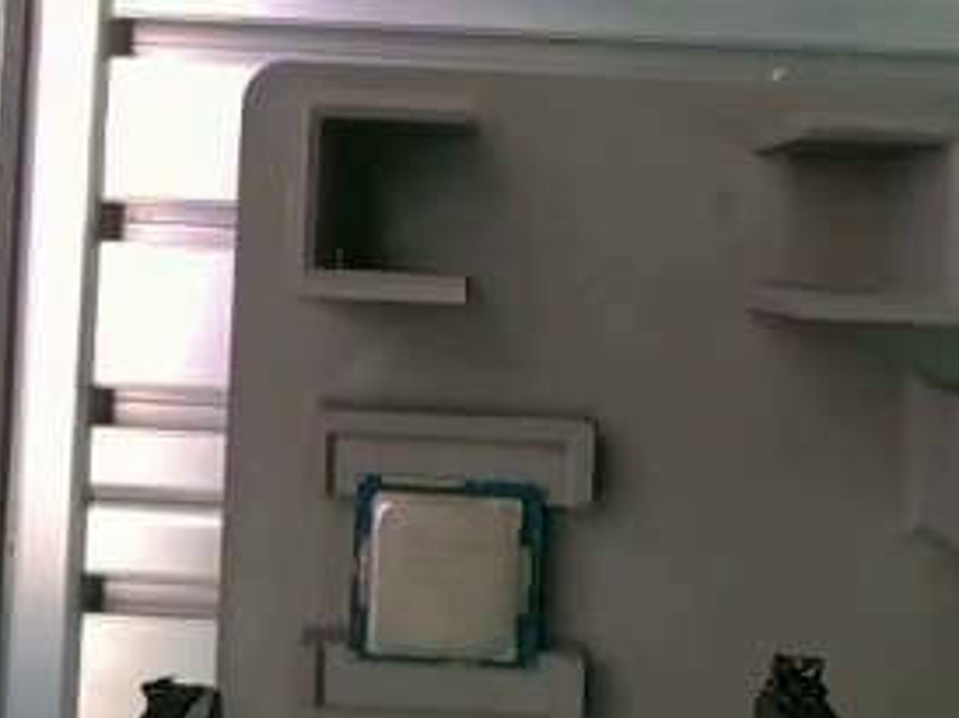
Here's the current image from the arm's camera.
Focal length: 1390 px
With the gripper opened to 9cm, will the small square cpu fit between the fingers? yes
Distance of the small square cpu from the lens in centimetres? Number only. 27.5
